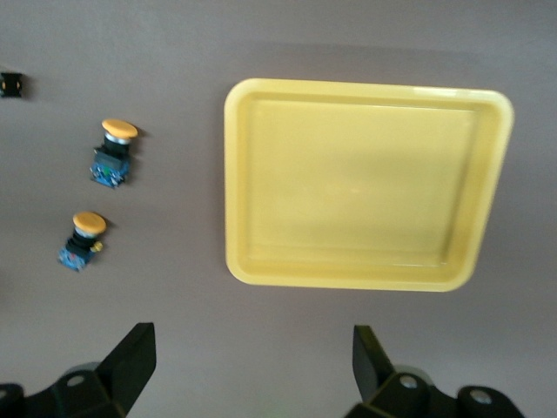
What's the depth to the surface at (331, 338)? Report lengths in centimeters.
52.6 centimeters.

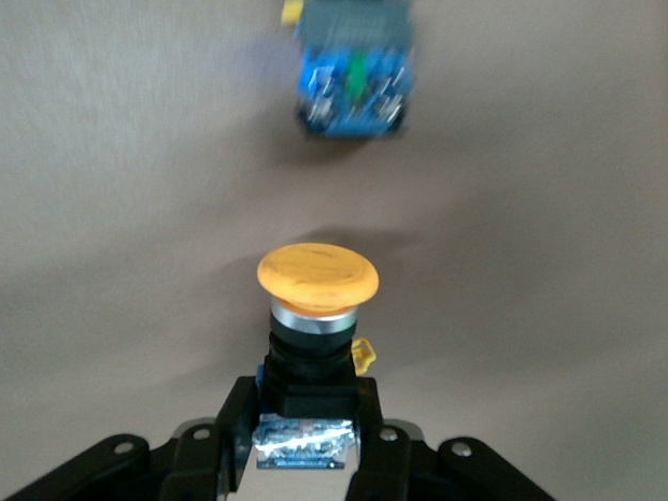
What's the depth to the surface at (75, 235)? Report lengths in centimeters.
16.3 centimeters.

